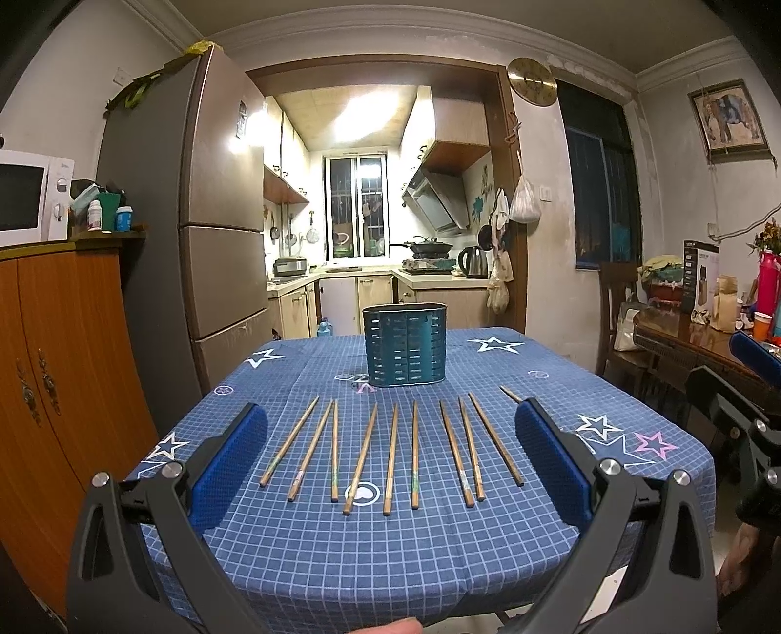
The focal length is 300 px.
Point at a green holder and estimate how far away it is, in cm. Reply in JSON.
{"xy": [406, 344], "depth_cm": 52.4}
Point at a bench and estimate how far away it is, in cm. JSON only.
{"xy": [342, 561], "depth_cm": 18.8}
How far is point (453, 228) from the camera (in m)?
2.422
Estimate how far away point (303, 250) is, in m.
3.393
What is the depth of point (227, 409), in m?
0.450
